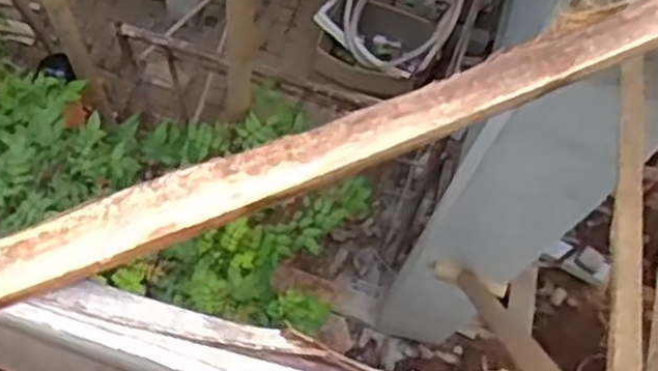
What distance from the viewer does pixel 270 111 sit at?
2.641 meters

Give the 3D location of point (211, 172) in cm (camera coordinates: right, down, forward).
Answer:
(-10.2, -1.2, 70.2)

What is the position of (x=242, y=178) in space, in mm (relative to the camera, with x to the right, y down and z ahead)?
(-75, -6, 701)

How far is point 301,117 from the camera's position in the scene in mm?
2618

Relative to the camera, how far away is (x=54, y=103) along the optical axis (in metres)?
2.156

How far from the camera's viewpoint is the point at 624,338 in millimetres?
1225

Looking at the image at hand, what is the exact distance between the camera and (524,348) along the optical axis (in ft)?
6.290

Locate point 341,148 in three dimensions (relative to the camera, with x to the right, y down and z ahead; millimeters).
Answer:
(9, -33, 727)

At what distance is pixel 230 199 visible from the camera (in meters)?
0.696

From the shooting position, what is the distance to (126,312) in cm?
70.0

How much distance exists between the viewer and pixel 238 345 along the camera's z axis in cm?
69.7

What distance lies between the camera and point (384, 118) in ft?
2.404
